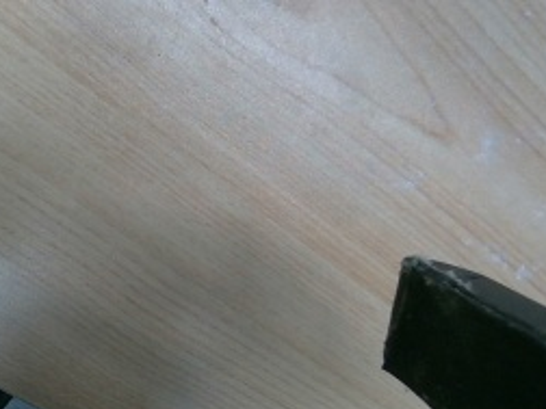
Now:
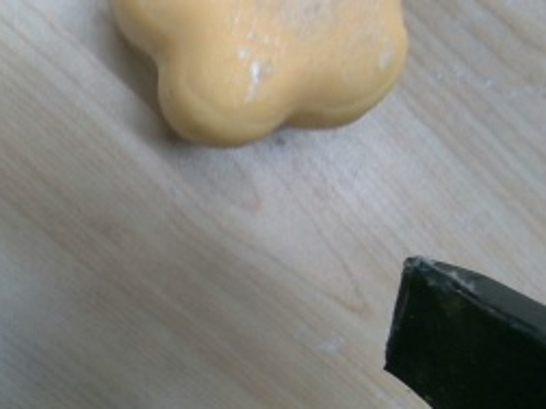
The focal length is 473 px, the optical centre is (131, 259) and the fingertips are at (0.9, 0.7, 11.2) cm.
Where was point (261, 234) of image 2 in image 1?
[316, 45]
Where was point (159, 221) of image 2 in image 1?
[192, 36]
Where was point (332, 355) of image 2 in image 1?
[410, 194]
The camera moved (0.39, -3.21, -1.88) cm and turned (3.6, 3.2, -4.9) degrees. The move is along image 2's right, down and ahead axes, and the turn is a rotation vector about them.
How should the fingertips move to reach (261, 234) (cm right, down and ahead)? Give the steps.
In image 1: (316, 45)
Lens distortion: small
With the camera's turn undone = (316, 45) rotated by (-3.6, -3.2, 4.9) degrees = (298, 98)
Disparity in y = 98 - 234 = -136 px
Pixels from centre = 98 - 259 = -161 px
Depth = (focal length · move down - pixels from centre · move ahead) / disparity = (473 · (-3.21) - (-161) · (-1.88)) / (-136) = (-1518.33 - 302.68) / (-136) = -1821.01 / (-136) = 13.4 cm
Right of the camera = (x - centre x) · depth / focal length = (261 - 131) · 13.4 / 473 = 3.7 cm
Down from the camera = (y - centre y) · depth / focal length = (234 - 259) · 13.4 / 473 = -0.7 cm
From the fingertips = (right, down, depth) - fingertips = (3.7, -0.7, 13.4) - (0.9, 0.7, 11.2) = (2.8, -1.4, 2.2) cm
Between the fingers? no
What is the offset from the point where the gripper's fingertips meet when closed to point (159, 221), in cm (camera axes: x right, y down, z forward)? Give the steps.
In image 1: (192, 36)
Lens distortion: small
With the camera's turn undone = (192, 36) rotated by (-3.6, -3.2, 4.9) degrees = (181, 77)
Disparity in y = 77 - 221 = -144 px
Pixels from centre = 77 - 259 = -182 px
Depth = (focal length · move down - pixels from centre · move ahead) / disparity = (473 · (-3.21) - (-182) · (-1.88)) / (-144) = (-1518.33 - 342.16) / (-144) = -1860.49 / (-144) = 12.9 cm
Right of the camera = (x - centre x) · depth / focal length = (159 - 131) · 12.9 / 473 = 0.8 cm
Down from the camera = (y - centre y) · depth / focal length = (221 - 259) · 12.9 / 473 = -1.0 cm
From the fingertips = (right, down, depth) - fingertips = (0.8, -1.0, 12.9) - (0.9, 0.7, 11.2) = (-0.1, -1.7, 1.7) cm
Between the fingers? no
